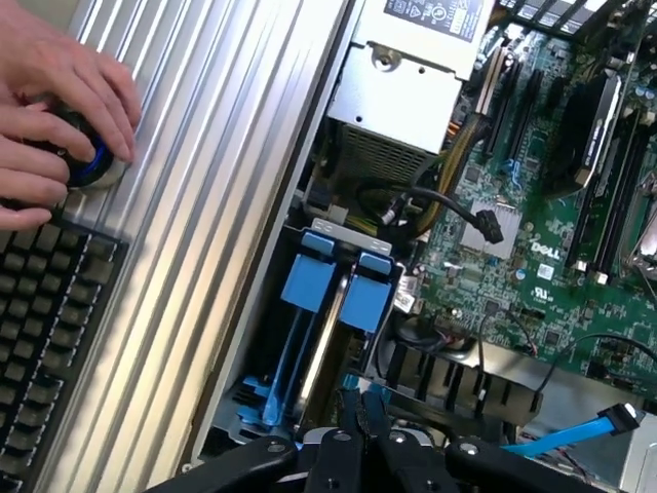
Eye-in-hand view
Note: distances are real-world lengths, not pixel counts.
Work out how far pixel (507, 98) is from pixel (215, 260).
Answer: around 30.4 cm
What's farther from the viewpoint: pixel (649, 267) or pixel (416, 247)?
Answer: pixel (649, 267)
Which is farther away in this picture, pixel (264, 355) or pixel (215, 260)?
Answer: pixel (215, 260)
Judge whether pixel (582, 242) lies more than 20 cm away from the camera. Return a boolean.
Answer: true
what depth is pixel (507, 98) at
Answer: around 36.0 cm
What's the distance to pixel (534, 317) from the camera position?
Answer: around 35.1 cm
